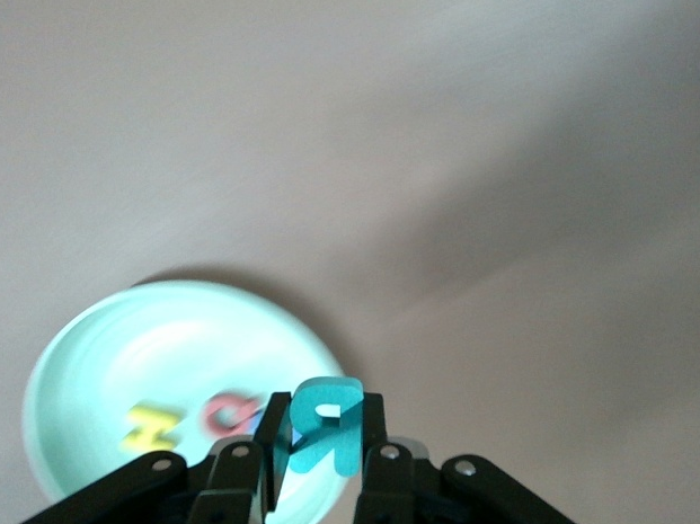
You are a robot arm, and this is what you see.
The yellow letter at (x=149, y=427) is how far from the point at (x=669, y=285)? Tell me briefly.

Straight-line distance, the point at (x=669, y=285) to the yellow letter at (x=149, y=427): 35.0 cm.

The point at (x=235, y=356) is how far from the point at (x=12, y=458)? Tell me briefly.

Straight-line distance, the point at (x=12, y=458) to the point at (x=235, y=356): 17.8 cm.

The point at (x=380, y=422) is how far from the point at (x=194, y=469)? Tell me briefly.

Straight-line distance, the point at (x=194, y=469) to the point at (x=380, y=422): 5.6 cm.

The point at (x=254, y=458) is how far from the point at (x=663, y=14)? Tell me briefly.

Straight-line distance, the point at (x=663, y=14) to the point at (x=254, y=458): 30.4 cm.

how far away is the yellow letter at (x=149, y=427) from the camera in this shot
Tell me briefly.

Looking through the camera, the yellow letter at (x=149, y=427) is about 28.5 cm away.

